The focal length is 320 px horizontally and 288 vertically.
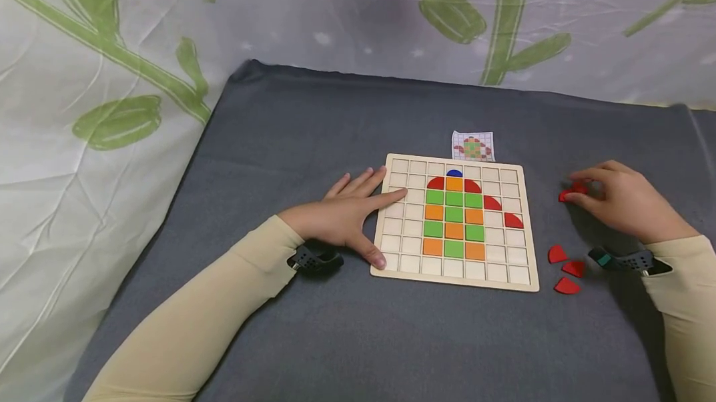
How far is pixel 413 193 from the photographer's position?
493mm

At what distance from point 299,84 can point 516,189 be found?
450 mm

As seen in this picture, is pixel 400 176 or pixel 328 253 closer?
pixel 328 253

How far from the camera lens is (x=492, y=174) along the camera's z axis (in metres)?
0.507

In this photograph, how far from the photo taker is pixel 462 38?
0.486m

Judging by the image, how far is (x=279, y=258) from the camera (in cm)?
37.8

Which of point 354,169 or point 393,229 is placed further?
point 354,169

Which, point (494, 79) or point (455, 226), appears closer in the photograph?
point (455, 226)

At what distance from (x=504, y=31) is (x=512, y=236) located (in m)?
0.346

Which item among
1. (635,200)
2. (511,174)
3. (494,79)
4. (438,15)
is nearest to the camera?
(635,200)

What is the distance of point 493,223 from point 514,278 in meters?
0.089

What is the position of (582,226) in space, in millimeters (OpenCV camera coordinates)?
(325, 41, 445)

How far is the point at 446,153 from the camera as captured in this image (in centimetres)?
53.1

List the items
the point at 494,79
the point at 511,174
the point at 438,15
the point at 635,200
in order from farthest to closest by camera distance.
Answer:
the point at 494,79
the point at 511,174
the point at 438,15
the point at 635,200

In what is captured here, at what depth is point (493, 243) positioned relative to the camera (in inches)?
17.61

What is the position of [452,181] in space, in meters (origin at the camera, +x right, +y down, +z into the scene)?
(0.148, -0.033, 0.497)

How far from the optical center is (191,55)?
50.6cm

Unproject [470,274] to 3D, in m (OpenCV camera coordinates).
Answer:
(0.151, 0.110, 0.428)

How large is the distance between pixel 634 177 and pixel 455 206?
0.233 m

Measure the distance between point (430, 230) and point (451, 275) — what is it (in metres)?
0.073

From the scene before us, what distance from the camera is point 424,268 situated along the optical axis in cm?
43.7

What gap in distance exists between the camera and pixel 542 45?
18.92 inches

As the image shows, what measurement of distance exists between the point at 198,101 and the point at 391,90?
1.085 ft
